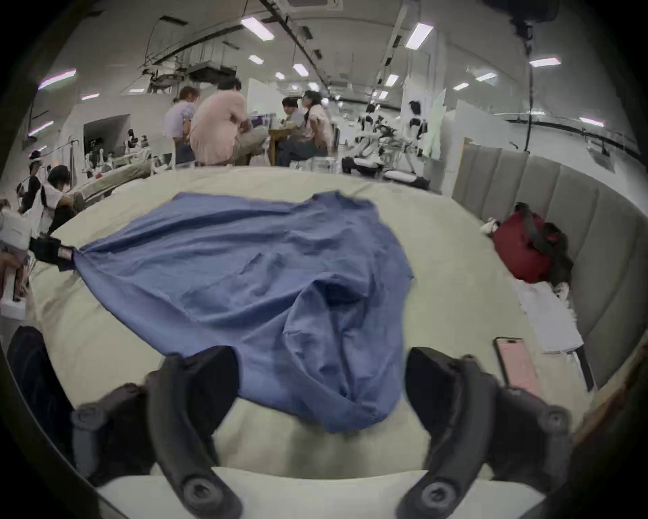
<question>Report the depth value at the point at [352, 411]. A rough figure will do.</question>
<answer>Its depth is about 0.11 meters.</answer>
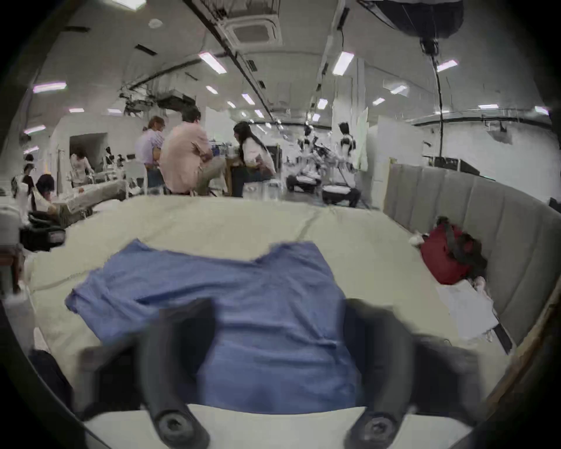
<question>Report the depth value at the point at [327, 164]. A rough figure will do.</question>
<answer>Its depth is about 3.58 meters.</answer>
